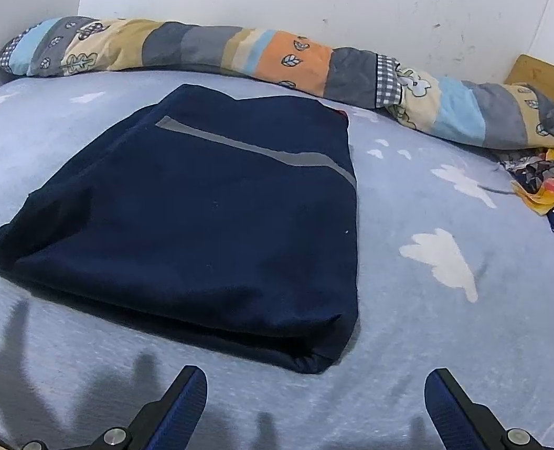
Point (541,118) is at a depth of 570 mm.
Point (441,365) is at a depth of 194 mm.
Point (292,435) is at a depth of 150 mm.
